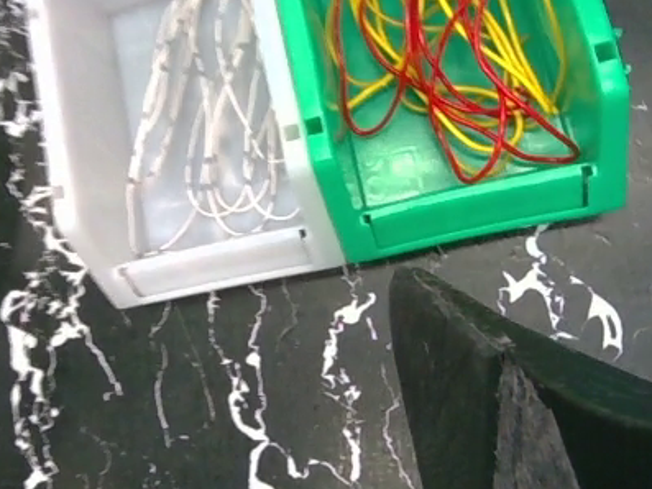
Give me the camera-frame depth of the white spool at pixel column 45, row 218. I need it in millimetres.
I can't find the white spool in this picture.
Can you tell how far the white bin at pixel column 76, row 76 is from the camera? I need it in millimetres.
Close to 337 mm.
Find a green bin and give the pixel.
column 495, row 215
